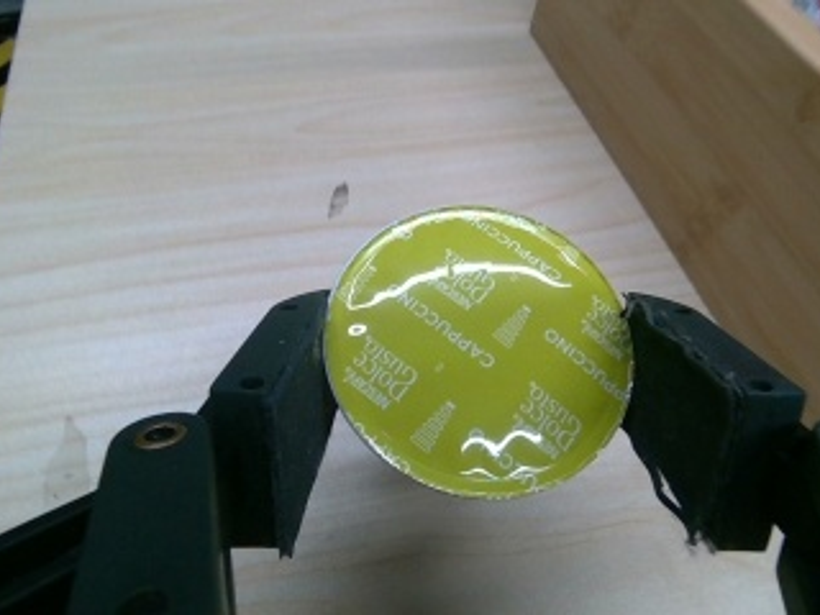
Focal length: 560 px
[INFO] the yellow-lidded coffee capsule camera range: 8.2 cm
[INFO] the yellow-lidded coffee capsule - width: 4.6 cm
